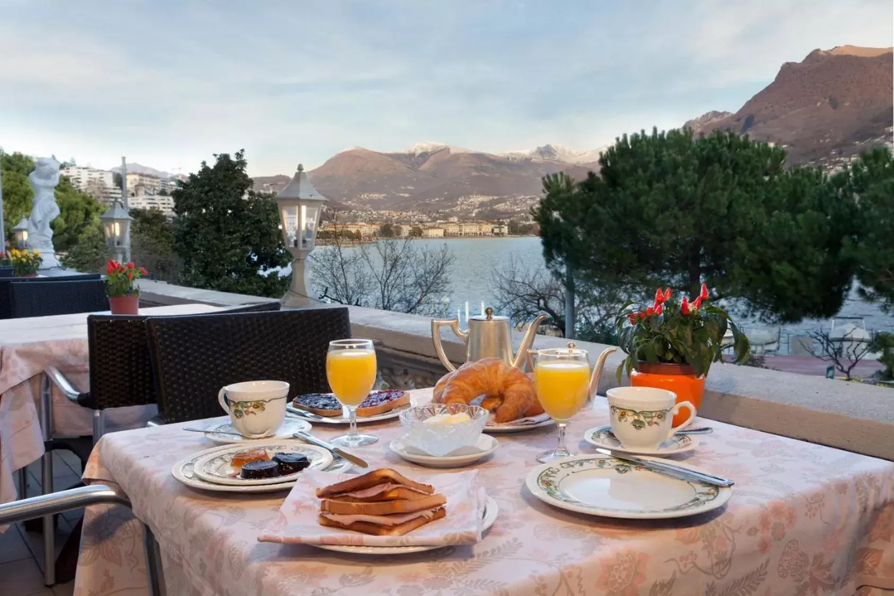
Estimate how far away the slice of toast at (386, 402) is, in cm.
123.5
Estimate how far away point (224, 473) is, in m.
0.905
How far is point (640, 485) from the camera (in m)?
0.776
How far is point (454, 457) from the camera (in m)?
0.926
